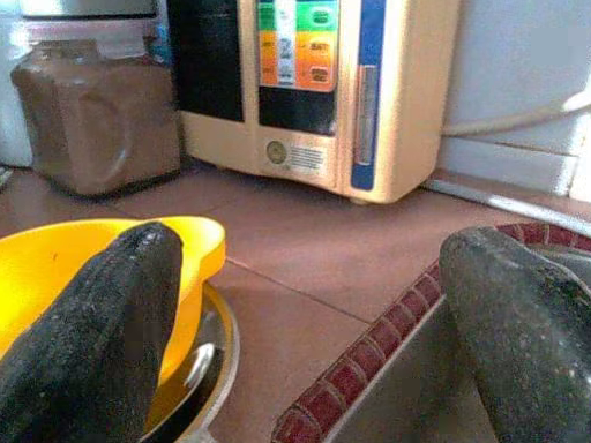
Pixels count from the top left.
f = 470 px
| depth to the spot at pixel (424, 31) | 31.0 cm |
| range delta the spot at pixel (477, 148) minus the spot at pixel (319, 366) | 22.2 cm |
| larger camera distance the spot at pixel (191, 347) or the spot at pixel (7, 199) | The spot at pixel (7, 199) |
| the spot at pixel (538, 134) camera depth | 41.2 cm |
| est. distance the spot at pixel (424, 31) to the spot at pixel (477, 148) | 16.8 cm |
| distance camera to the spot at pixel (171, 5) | 38.6 cm |
